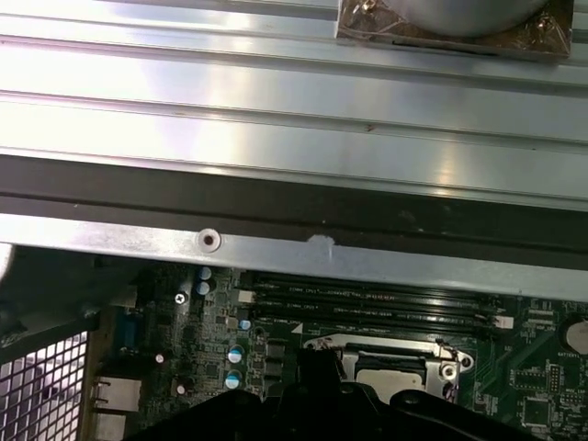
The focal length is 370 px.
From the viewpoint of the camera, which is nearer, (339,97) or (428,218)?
(428,218)

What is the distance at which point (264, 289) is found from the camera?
0.216 m

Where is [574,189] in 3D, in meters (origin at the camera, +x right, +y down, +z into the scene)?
(0.196, -0.024, 0.250)

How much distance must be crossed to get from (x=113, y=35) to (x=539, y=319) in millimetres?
337

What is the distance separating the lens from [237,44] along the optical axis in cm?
25.3

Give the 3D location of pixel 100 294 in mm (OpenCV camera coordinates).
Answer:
(-79, 29, 150)

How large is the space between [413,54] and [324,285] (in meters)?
0.172

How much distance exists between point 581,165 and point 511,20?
0.363ft

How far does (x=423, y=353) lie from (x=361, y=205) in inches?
6.95

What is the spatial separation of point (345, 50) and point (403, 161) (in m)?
0.088

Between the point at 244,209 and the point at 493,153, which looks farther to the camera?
the point at 493,153

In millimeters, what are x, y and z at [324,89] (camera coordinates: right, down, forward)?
(23, -94, 254)

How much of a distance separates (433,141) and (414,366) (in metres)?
0.150

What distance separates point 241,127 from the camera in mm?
254

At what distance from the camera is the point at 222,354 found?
220 mm

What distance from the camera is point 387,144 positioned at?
255mm

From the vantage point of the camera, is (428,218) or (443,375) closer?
(428,218)

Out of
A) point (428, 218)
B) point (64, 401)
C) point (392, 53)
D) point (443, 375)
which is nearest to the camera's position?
point (428, 218)

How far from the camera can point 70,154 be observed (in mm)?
253

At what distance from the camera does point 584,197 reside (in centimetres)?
25.0

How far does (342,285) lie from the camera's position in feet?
0.714

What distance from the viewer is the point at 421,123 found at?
0.254m

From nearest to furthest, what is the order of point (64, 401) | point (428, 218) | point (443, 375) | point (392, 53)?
point (428, 218), point (64, 401), point (443, 375), point (392, 53)
